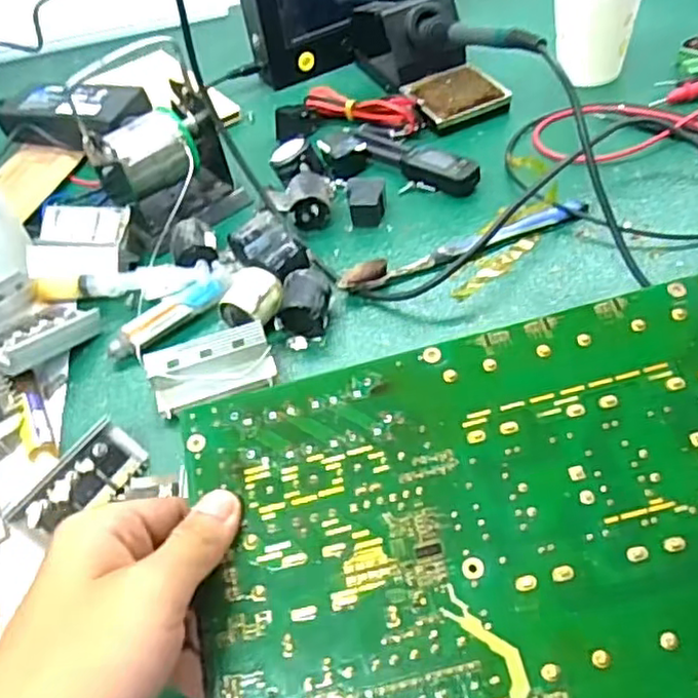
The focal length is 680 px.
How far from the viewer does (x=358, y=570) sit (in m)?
0.258

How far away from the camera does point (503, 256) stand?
45.1 centimetres

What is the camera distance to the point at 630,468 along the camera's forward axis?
0.264m

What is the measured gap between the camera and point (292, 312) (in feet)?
1.340

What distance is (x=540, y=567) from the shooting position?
0.821 feet

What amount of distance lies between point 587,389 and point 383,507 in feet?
0.322

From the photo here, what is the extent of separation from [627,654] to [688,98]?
46.8 cm

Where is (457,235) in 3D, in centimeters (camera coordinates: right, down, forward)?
(7.4, -7.7, 46.4)

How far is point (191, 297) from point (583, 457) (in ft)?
0.868

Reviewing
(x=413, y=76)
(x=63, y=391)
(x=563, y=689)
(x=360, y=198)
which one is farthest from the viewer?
(x=413, y=76)

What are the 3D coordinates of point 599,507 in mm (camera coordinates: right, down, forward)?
(95, 60, 259)

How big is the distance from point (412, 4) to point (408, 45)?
33 millimetres

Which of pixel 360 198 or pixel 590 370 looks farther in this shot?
pixel 360 198

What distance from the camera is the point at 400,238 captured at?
47.5cm

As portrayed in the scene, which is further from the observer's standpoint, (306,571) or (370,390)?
(370,390)

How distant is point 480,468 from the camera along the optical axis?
0.891 ft

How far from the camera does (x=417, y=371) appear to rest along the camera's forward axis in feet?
0.975

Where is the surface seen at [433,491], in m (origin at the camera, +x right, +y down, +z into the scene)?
(0.034, 0.056, 0.270)

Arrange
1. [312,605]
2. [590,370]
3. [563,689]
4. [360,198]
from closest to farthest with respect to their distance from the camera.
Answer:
[563,689], [312,605], [590,370], [360,198]

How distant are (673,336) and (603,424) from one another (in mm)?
53

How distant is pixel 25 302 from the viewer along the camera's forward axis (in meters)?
0.457

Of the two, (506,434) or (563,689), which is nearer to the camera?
(563,689)

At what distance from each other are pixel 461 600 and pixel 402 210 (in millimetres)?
317
